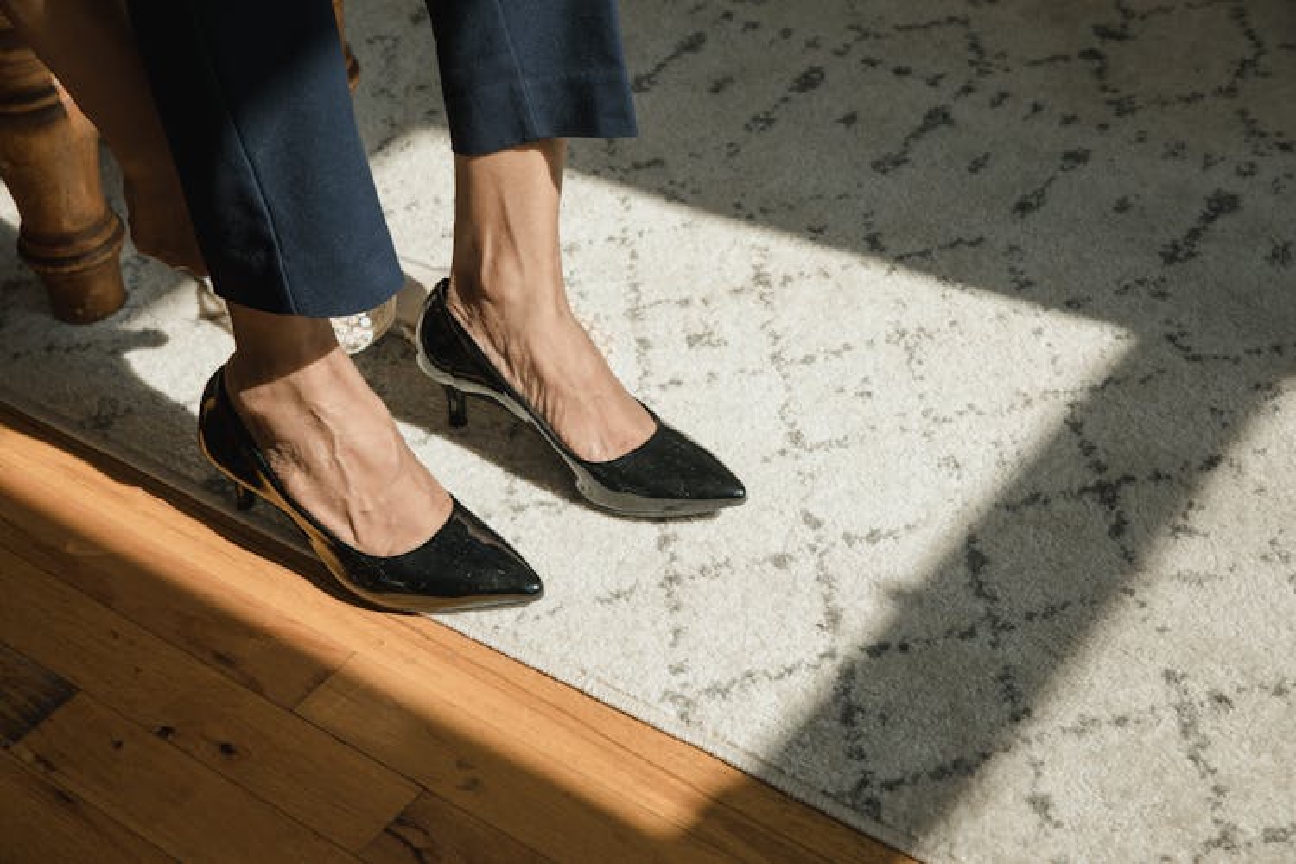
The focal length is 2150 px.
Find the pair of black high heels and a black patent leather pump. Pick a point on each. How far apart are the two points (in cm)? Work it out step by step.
Pair of black high heels: at (469, 536), depth ≈ 125.9 cm
Black patent leather pump: at (375, 578), depth ≈ 124.6 cm
Difference across the image ≈ 5.8 cm
Depth difference = 125.9 − 124.6 = 1.3 cm
Total distance = √(difference across the image² + depth difference²) = √(5.8² + 1.3²) = 5.9 cm
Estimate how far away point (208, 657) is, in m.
1.24
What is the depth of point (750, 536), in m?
1.30
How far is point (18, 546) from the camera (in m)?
1.31
